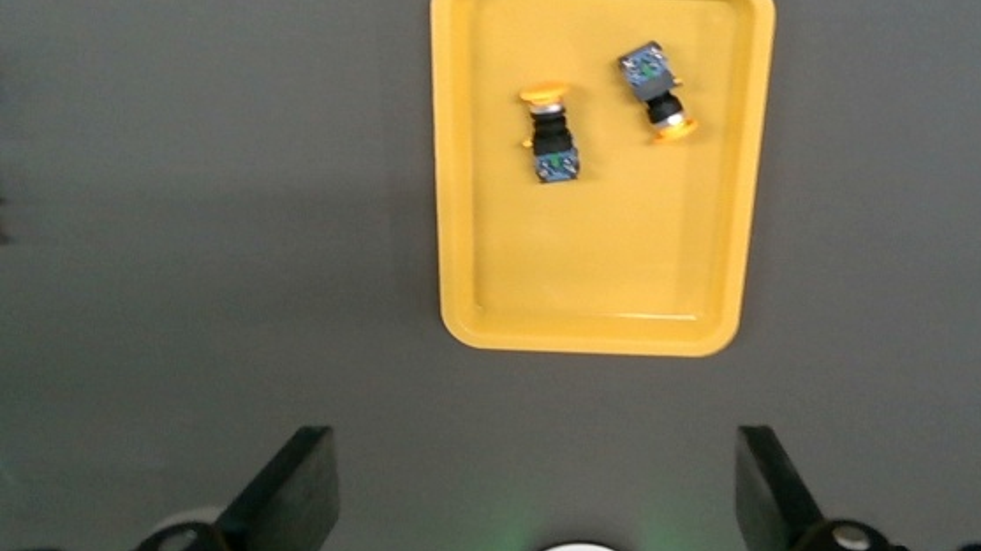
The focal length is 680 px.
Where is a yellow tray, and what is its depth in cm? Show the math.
Pixel: (620, 259)
Edge pixels: (435, 153), (755, 164)
Size in pixels = √((755 − 435)² + (164 − 153)²) = 320 px
Real size ≈ 26.7 cm
Distance from the camera = focal length × real size ÷ size in pixels = 680 × 26.7 ÷ 320 = 56.7 cm
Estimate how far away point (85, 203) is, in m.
0.622
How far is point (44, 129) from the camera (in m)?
0.602
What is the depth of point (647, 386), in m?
0.667
